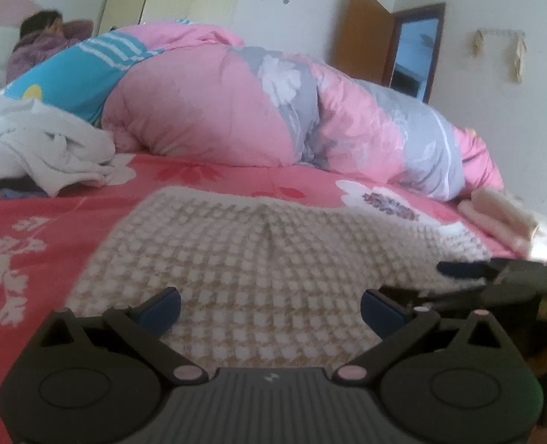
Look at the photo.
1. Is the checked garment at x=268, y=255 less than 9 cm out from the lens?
no
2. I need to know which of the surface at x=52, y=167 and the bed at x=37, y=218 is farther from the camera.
the surface at x=52, y=167
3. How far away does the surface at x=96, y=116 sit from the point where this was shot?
42.7 cm
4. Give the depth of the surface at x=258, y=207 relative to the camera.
26.5 cm
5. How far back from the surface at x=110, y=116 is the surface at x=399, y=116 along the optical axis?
16.1 cm
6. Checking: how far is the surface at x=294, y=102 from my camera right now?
55.4 cm
